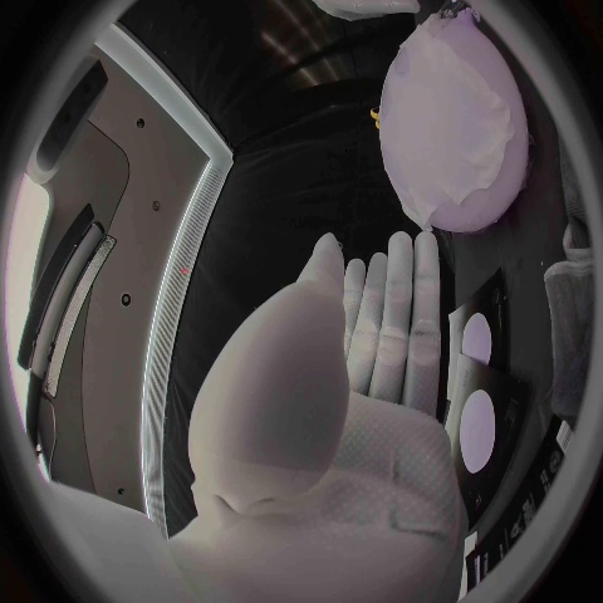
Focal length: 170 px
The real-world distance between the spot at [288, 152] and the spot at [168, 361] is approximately 146.0 cm.
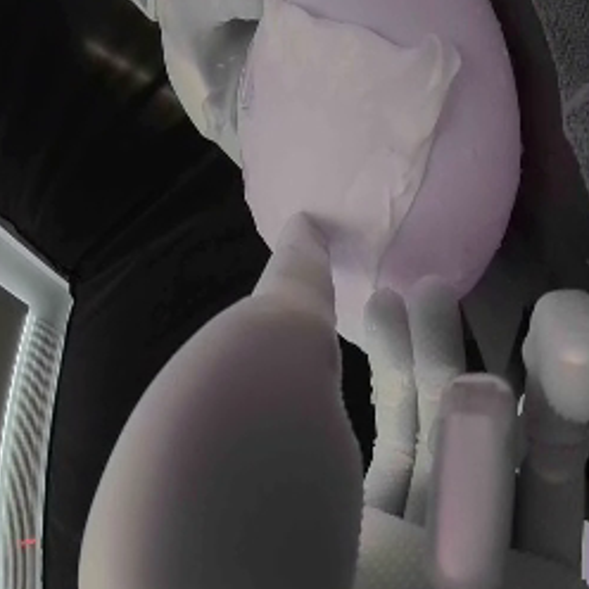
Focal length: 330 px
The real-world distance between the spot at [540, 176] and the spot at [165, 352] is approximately 101.5 cm.
